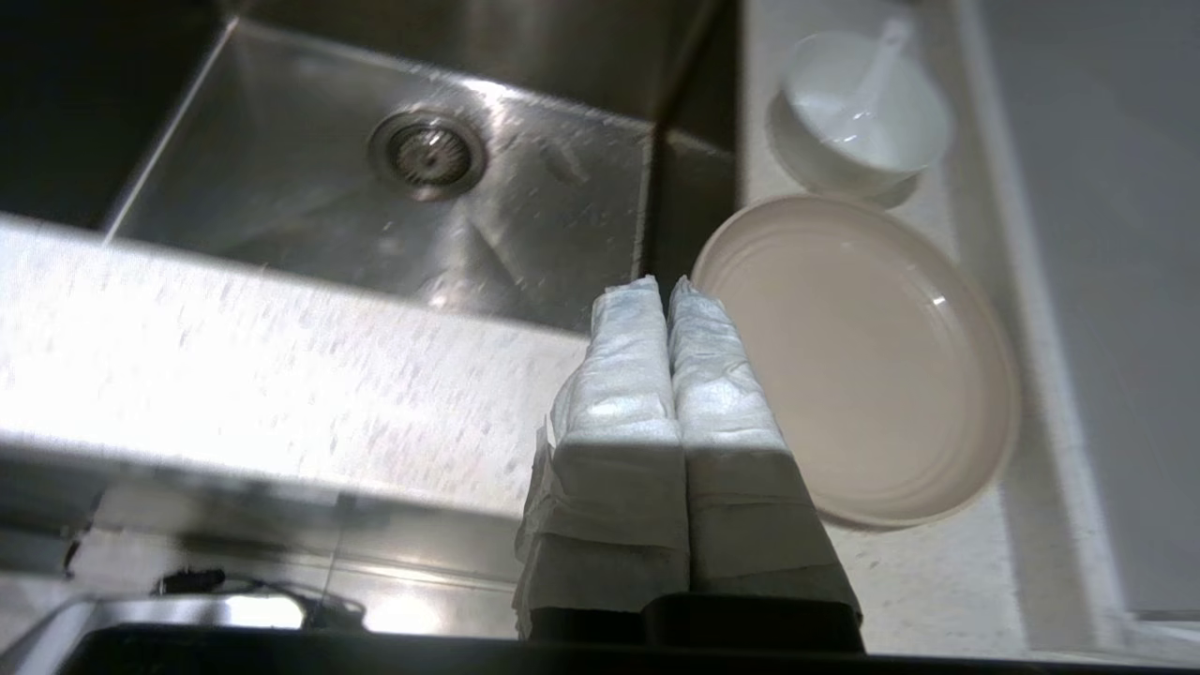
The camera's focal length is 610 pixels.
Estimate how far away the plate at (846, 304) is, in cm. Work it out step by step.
Physical size ≈ 19.5 cm
Edges: (786, 196), (960, 507)
Size in the image = √((960 − 786)² + (507 − 196)²) = 356 px
Depth = focal length × physical size ÷ size in the image = 610 × 19.5 ÷ 356 = 33.4 cm
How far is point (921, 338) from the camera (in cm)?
36.1
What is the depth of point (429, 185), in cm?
61.1
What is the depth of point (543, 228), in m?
0.620
